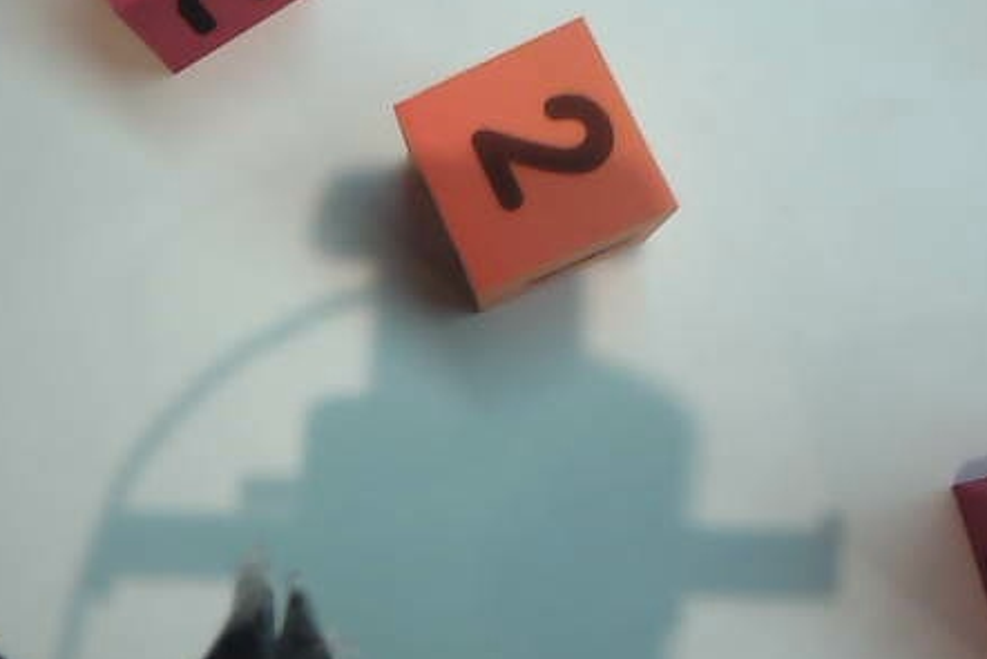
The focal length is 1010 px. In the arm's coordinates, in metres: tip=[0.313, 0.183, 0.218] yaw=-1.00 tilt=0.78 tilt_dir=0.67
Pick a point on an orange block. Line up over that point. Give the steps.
Orange block: at (530, 155)
Spot straight below the gripper: (415, 507)
Error right in the picture ≈ 0.030 m
Error up in the picture ≈ 0.083 m
Picture right, in the arm's axes = (cos(yaw), sin(yaw)) = (cos(-1.00), sin(-1.00)) = (0.540, -0.841)
Picture up, in the arm's axes = (-sin(yaw), cos(yaw)) = (0.841, 0.540)
Move = error right * picture right + error up * picture up = 0.030 * (0.540, -0.841) + 0.083 * (0.841, 0.540) = (0.086, 0.020) m
Goal = tip + move = (0.313, 0.183) + (0.086, 0.020) = (0.399, 0.203) m
Distance to move = sqrt(0.086^2 + 0.020^2) = 0.088 m
Lined up before the move (within 0.02 m)? 0.088 >= 0.02, so no
